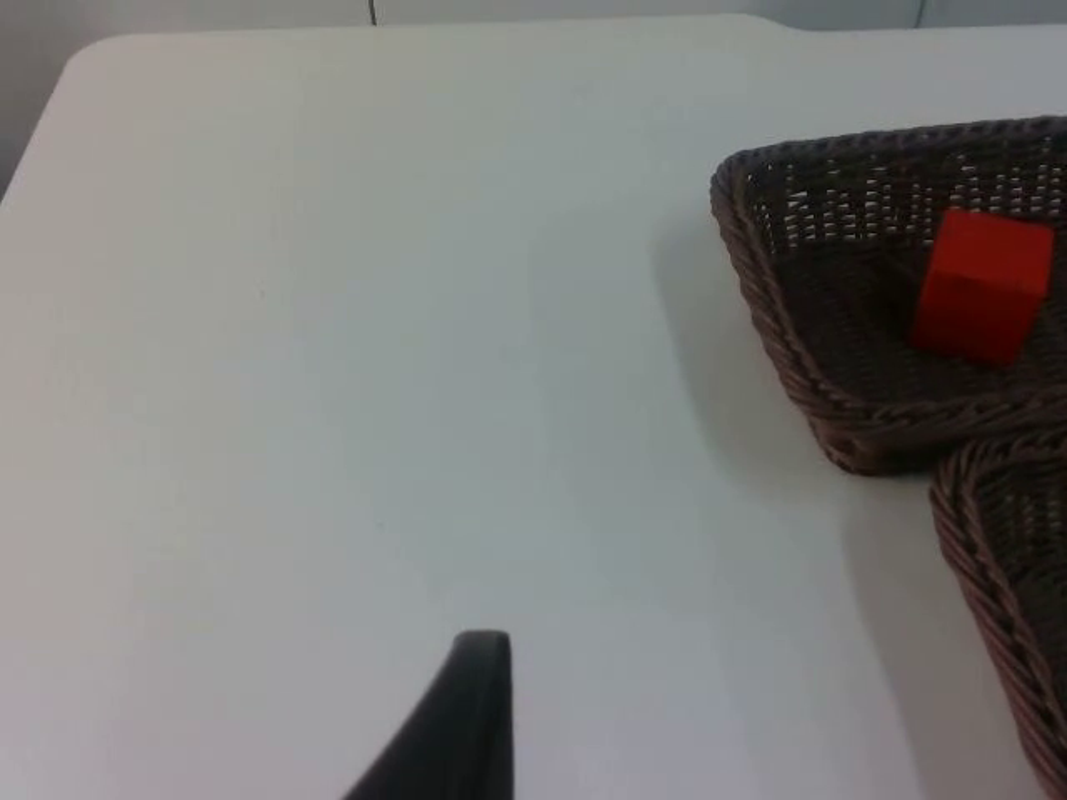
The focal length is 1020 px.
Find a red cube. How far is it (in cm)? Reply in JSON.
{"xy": [991, 265], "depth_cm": 46.5}
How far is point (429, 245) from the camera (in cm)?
58.4
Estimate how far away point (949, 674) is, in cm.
41.2
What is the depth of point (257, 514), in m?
0.467
